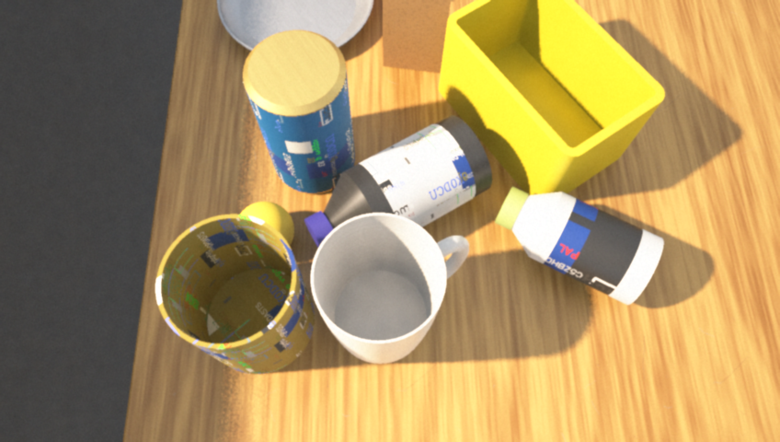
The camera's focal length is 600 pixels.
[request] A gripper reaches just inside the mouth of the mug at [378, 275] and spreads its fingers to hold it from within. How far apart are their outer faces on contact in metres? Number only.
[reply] 0.076
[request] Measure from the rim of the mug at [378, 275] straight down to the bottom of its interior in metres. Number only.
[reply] 0.096
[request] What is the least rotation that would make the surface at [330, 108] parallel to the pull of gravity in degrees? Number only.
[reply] 1
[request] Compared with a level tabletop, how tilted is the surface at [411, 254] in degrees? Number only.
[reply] 87
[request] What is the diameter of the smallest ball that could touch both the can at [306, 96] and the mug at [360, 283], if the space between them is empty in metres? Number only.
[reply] 0.070
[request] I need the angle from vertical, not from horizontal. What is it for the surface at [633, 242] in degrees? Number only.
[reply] 83
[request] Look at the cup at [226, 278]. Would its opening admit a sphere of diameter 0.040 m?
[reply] yep
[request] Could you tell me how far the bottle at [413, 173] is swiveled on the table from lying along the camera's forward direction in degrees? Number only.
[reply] 58
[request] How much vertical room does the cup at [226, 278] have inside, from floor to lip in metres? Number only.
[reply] 0.095
